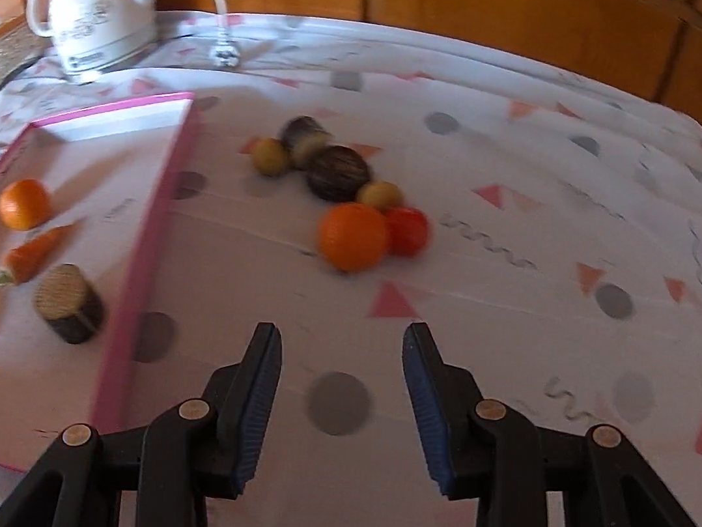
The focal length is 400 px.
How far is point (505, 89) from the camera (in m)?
0.383
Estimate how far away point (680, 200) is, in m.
0.271
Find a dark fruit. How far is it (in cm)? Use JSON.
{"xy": [336, 173], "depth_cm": 25.8}
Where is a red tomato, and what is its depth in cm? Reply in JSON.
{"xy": [409, 226], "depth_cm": 22.8}
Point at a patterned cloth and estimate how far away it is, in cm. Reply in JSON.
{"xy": [618, 264], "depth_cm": 23.4}
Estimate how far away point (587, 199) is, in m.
0.281
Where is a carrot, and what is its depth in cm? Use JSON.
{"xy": [22, 261], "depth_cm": 19.6}
